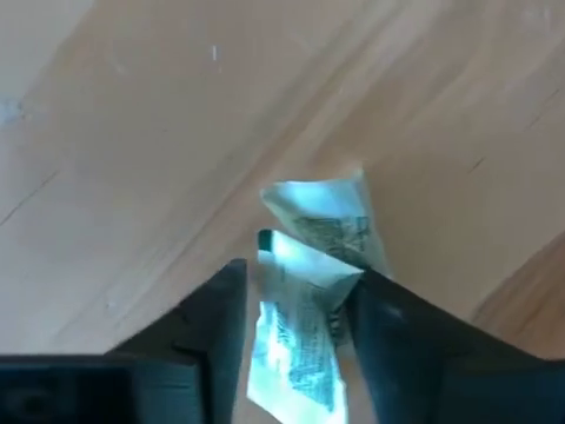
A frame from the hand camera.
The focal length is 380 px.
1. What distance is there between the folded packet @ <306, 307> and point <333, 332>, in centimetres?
The vector from the folded packet @ <306, 307> to point <333, 332> has a length of 1.1 cm.
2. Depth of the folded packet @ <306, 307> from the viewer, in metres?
The folded packet @ <306, 307> is at a depth of 0.095 m.
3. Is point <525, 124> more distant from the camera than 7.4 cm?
Yes.
